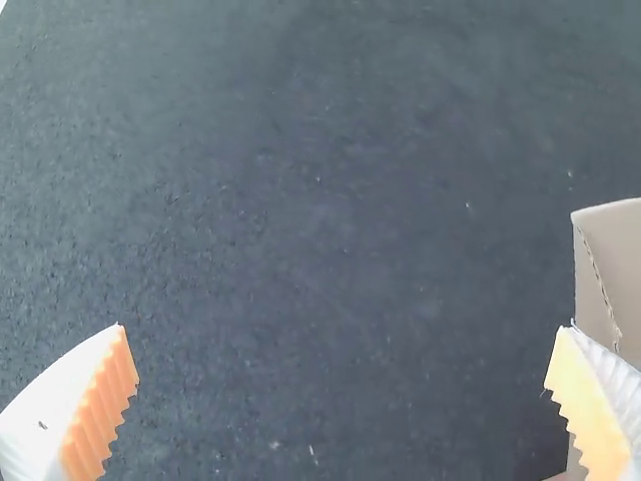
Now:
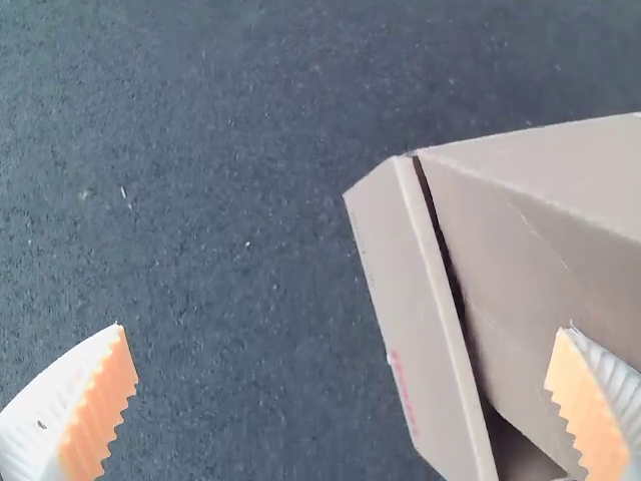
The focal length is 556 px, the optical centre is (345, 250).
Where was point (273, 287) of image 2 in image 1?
out of view
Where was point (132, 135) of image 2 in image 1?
[321, 405]
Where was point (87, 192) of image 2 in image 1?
[276, 444]
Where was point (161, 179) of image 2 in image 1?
[344, 446]
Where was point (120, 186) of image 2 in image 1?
[307, 445]
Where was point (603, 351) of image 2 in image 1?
moved
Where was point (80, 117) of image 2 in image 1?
[273, 379]
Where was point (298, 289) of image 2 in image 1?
out of view
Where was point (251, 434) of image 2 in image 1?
out of view
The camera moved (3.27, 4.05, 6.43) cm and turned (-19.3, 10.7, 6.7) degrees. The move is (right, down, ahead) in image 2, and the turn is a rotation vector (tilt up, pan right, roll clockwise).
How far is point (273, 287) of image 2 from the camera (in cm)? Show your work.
In image 1: out of view, so can't triangulate
Estimated depth ≈ 23.7 cm
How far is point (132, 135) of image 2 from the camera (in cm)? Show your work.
In image 1: (321, 405)
Lens distortion: too large to triangulate
Estimated depth ≈ 22.9 cm
